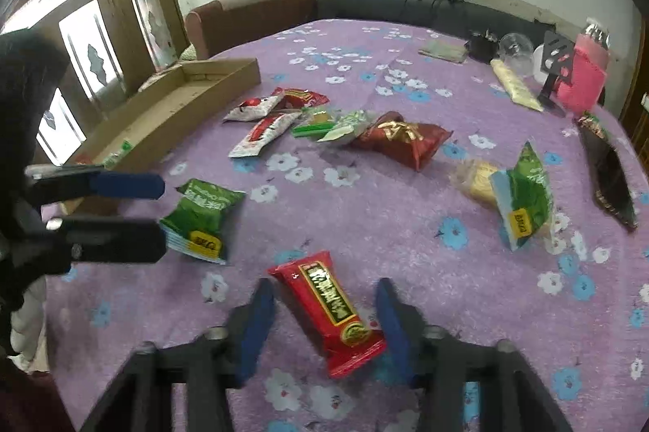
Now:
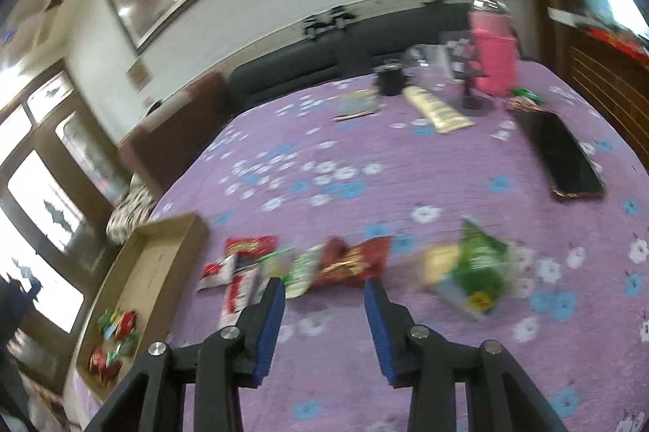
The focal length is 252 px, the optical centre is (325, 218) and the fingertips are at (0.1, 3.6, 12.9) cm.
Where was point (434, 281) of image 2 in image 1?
[479, 187]
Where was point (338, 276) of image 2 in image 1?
[388, 136]
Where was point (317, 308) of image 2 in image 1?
[349, 164]
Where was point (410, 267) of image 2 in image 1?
[458, 169]
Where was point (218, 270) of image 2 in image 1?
[258, 103]
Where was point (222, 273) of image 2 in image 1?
[262, 105]
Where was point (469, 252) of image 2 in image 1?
[525, 169]
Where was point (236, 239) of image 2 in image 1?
[287, 89]
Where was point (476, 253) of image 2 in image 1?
[531, 172]
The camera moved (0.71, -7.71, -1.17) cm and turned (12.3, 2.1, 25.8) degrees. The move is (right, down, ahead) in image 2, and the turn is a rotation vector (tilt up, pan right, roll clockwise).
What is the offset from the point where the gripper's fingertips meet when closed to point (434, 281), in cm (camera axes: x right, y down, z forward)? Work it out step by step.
Match in image 1: (479, 187)
Lens distortion: too large to triangulate
Depth ≈ 16.7 cm
Right of the camera ≈ 7.9 cm
Down from the camera ≈ 4.6 cm
Offset = (right, down, depth) − fingertips = (7.9, 4.6, 16.7) − (0.1, 3.6, 12.9) = (7.8, 1.0, 3.8) cm
Between the fingers? no
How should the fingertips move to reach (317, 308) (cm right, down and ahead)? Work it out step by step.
Match in image 1: (349, 164)
Lens distortion: small
Without the rotation = (349, 164) rotated by (-12.3, -2.1, -25.8) degrees = (326, 214)
Disparity in y = 214 − 308 = -94 px
Pixels from centre = 214 − 218 = -4 px
Depth = (focal length × move down − pixels from centre × move ahead) / disparity = (252 × (-7.71) − (-4) × (-1.17)) / (-94) = (-1942.92 − 4.68) / (-94) = -1947.6 / (-94) = 20.7 cm
Right of the camera ≈ -0.7 cm
Down from the camera ≈ 7.7 cm
Offset = (right, down, depth) − fingertips = (-0.7, 7.7, 20.7) − (0.1, 3.6, 12.9) = (-0.8, 4.1, 7.8) cm
Between the fingers? no
